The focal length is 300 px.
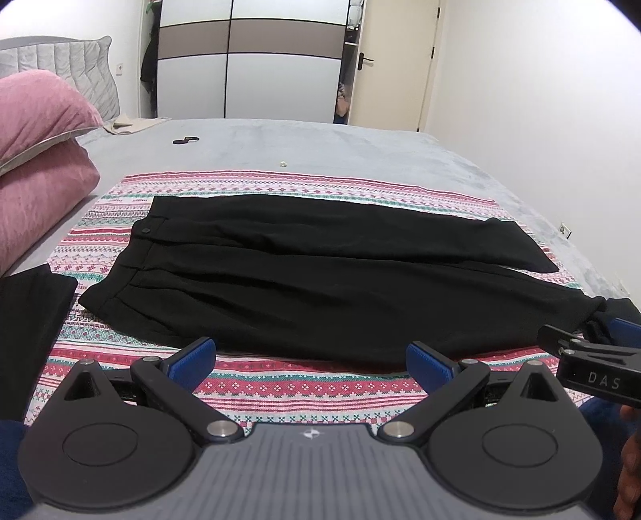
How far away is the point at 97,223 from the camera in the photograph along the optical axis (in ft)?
1.642

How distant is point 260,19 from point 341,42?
668 millimetres

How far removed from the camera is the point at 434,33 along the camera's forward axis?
2059 millimetres

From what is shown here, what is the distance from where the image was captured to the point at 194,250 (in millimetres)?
453

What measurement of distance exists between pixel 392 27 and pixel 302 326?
2997 millimetres

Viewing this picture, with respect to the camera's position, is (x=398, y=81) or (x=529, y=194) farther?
(x=398, y=81)

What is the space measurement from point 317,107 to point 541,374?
7.967 ft

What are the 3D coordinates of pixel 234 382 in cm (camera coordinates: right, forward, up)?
(-8.4, 27.9, -12.1)

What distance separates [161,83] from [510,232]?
2.634 m

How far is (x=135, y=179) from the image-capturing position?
0.704 m

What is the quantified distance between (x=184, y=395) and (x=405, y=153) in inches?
50.89

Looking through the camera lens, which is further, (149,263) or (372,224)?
(372,224)

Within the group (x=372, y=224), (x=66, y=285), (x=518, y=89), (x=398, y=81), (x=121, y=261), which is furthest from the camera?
(x=398, y=81)

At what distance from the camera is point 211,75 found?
6.181 ft

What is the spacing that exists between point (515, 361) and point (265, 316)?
1.174ft

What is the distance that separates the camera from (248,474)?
1.71 inches

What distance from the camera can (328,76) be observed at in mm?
1957

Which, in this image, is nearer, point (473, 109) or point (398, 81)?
point (473, 109)

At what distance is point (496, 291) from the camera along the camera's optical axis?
45.7 centimetres

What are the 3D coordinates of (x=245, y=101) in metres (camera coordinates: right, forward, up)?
(-0.566, 2.040, 1.332)

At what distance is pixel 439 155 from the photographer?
1.221 m

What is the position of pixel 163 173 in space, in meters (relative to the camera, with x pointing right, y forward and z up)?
(-0.451, 0.749, 0.276)

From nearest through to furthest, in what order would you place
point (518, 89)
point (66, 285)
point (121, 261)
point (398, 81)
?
point (66, 285)
point (121, 261)
point (518, 89)
point (398, 81)
